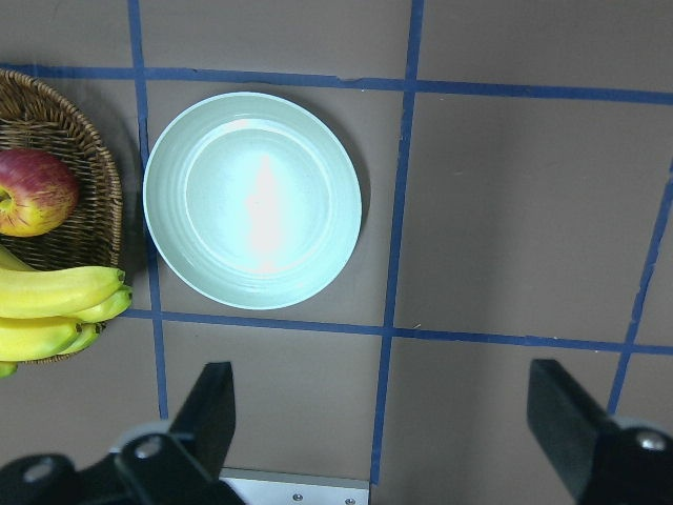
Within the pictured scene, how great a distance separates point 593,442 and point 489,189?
36.0 cm

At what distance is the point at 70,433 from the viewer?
563mm

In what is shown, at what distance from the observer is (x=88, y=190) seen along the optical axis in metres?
0.460

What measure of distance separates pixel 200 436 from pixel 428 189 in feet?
1.205

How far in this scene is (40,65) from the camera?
17.15 inches

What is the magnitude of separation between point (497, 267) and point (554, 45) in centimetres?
19.8

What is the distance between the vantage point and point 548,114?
1.386 ft

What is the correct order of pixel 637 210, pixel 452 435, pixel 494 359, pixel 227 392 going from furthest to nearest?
pixel 452 435 > pixel 494 359 > pixel 637 210 > pixel 227 392

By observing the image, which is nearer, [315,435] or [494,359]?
[494,359]

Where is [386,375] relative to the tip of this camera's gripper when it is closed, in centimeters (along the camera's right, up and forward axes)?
(3.2, -9.1, 35.4)

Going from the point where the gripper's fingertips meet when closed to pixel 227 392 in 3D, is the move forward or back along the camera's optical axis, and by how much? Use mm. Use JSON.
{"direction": "back", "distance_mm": 23}

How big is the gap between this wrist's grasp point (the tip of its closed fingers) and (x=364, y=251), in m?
0.314

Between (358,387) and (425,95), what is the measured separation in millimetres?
300

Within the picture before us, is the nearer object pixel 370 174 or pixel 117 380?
pixel 370 174

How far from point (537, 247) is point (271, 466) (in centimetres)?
37.5

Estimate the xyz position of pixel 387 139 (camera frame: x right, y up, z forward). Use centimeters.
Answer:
(3.8, 9.9, 43.7)

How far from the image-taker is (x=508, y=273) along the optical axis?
469 millimetres

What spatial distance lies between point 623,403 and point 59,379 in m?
0.603

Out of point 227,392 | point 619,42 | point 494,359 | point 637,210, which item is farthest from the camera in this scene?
point 494,359

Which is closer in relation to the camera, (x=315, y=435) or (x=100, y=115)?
(x=100, y=115)

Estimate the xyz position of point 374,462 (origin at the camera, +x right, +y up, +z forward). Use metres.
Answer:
(0.034, -0.236, 0.549)

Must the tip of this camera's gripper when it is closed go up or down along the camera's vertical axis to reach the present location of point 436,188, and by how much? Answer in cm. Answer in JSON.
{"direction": "up", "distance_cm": 9.5}

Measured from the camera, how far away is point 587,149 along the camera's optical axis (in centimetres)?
43.0

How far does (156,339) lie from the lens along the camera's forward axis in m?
0.515

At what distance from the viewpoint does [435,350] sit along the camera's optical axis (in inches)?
19.70

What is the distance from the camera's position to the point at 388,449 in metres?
0.542

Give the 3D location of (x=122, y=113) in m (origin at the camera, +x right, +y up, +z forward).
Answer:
(-0.201, 0.124, 0.444)
